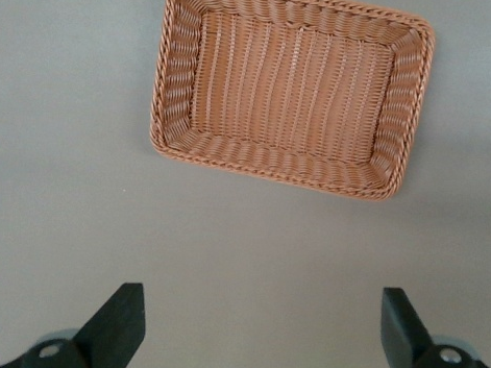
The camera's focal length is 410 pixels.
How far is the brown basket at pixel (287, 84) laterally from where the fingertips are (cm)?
0.7 cm to the right
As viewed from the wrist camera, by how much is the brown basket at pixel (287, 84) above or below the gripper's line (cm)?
12.8 cm up
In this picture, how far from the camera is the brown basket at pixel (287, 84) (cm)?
58.0 cm
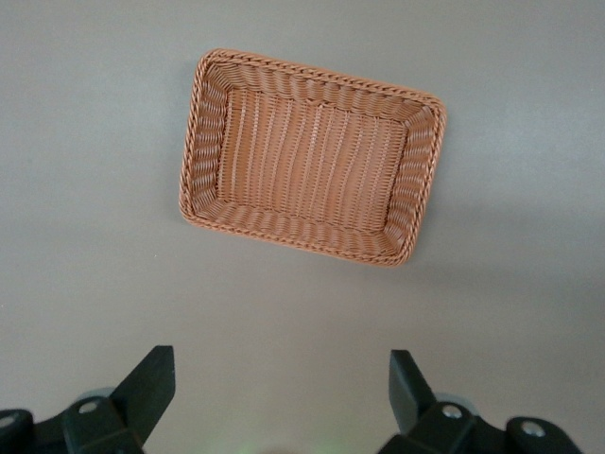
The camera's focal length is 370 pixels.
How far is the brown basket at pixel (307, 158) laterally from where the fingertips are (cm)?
1.3 cm to the right
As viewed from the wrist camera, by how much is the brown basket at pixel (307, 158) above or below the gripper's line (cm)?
13.8 cm up
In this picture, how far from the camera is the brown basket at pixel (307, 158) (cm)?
56.3 cm
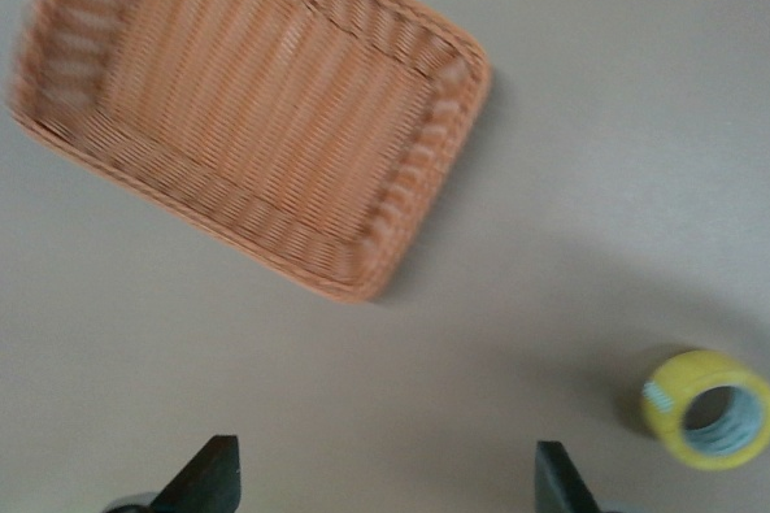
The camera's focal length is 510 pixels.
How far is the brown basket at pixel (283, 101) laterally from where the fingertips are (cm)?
11.5 cm to the left
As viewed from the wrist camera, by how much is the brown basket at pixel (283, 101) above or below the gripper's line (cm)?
19.6 cm up
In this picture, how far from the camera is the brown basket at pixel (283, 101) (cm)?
45.9 cm
